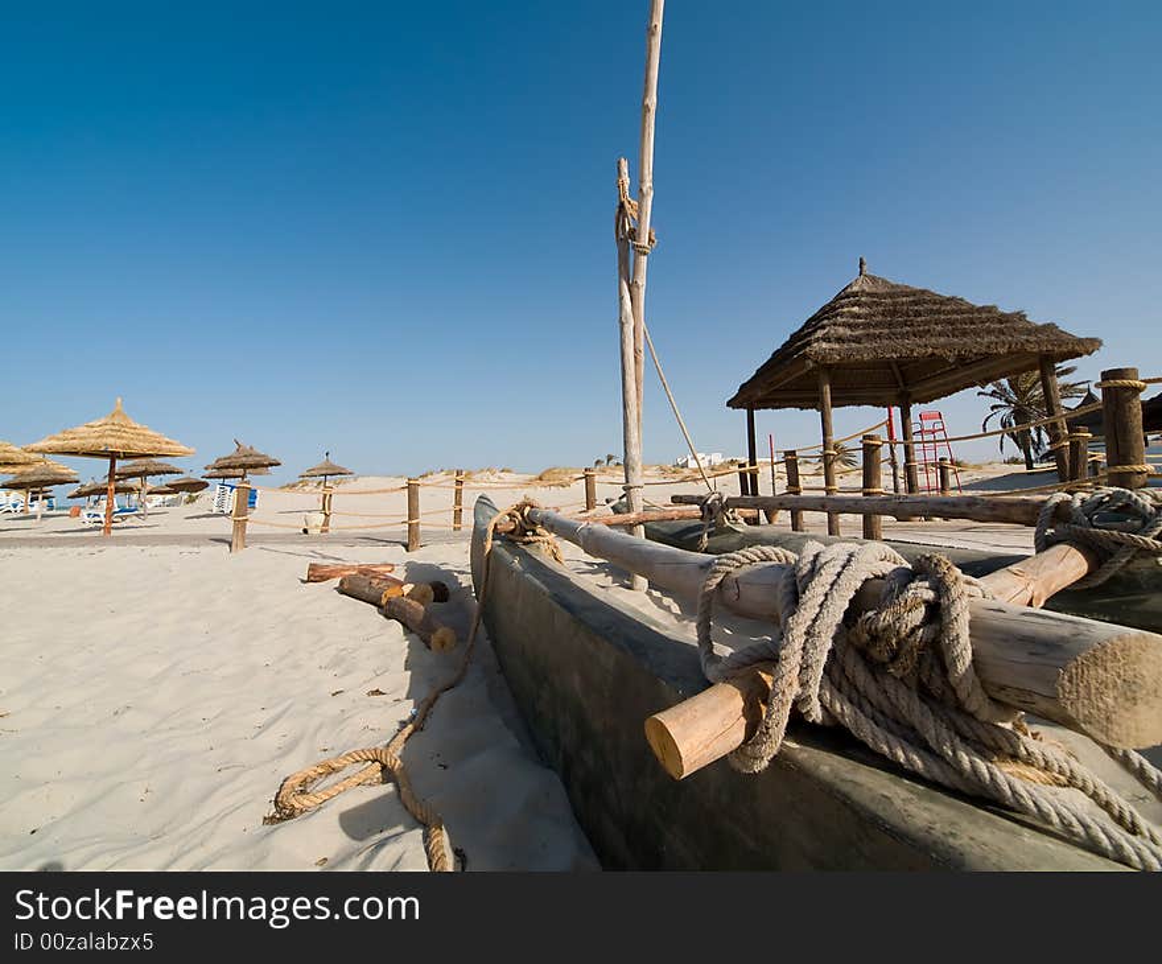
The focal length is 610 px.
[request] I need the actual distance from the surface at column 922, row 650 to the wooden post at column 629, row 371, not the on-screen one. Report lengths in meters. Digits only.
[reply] 2.67
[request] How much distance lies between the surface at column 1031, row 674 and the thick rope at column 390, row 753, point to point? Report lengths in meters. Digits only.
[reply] 1.75
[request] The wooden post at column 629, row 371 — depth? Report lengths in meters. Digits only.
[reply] 3.66
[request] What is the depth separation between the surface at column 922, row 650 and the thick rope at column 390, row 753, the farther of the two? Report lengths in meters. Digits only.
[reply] 0.74
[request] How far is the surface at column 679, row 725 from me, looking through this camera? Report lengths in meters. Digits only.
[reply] 1.19
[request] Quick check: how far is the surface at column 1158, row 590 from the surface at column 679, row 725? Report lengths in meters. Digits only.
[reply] 1.87
